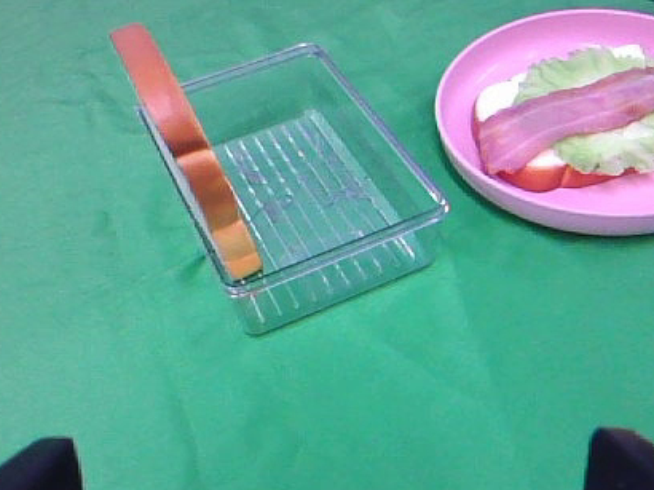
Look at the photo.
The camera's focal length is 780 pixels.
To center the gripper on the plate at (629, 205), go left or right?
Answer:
right
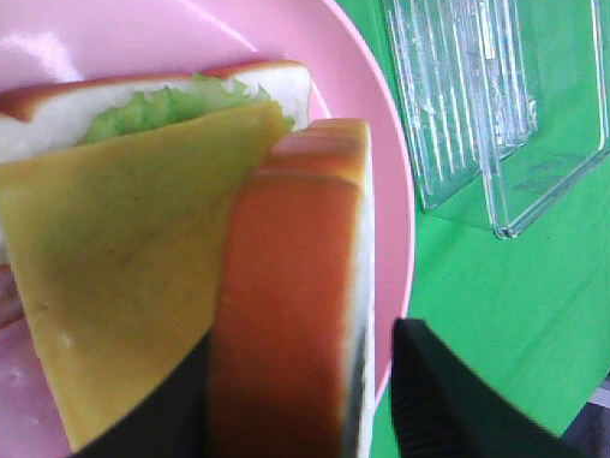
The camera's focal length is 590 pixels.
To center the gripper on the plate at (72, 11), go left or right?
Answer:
left
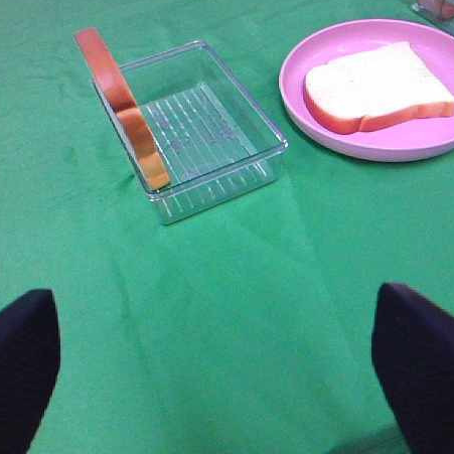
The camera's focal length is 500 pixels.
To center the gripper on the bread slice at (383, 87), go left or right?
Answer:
right
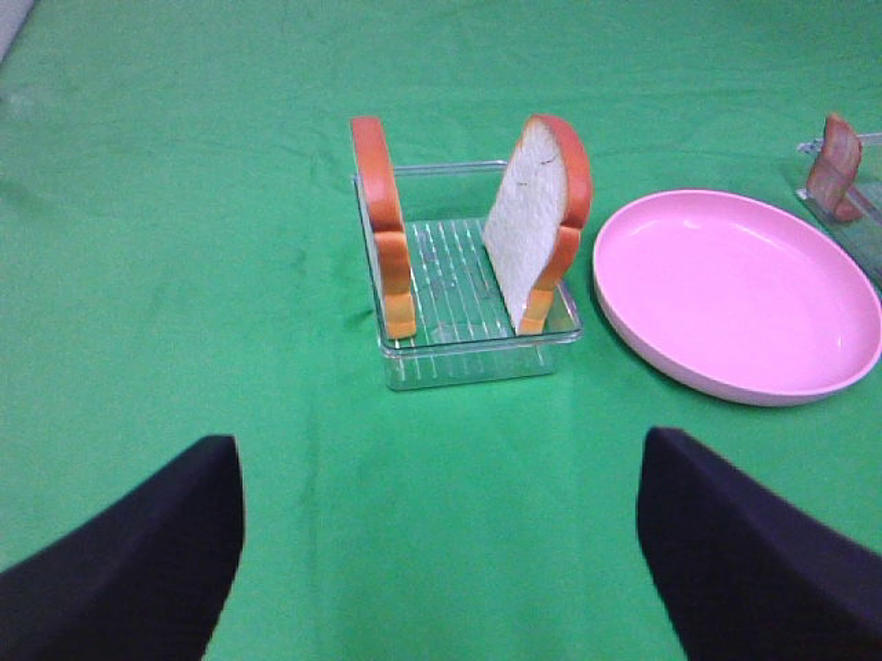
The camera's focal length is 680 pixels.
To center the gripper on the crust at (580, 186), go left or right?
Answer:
right
